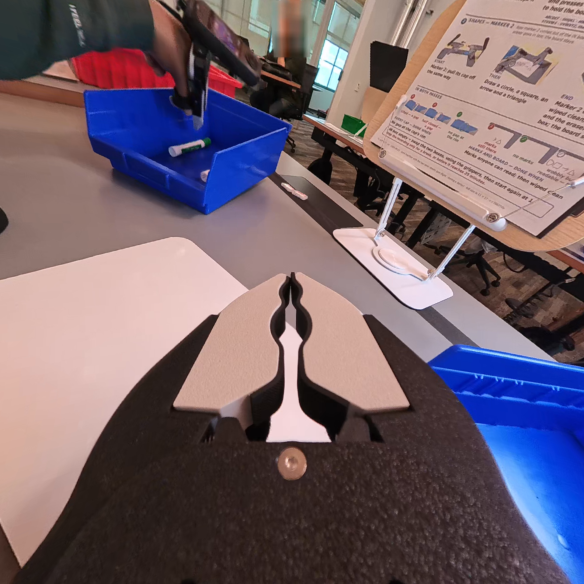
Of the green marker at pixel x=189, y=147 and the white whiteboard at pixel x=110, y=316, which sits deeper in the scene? That would be the green marker.
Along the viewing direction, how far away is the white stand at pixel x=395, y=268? Roughly 458 millimetres.
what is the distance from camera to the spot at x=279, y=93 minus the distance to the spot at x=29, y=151 Something like 2811 millimetres.
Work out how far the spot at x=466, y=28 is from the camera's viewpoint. Roughly 338 millimetres from the viewpoint.
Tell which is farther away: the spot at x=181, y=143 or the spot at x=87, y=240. The spot at x=181, y=143 sits farther back.
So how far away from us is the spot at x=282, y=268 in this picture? Around 361 millimetres.
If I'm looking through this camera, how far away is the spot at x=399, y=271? Approximately 454 millimetres.
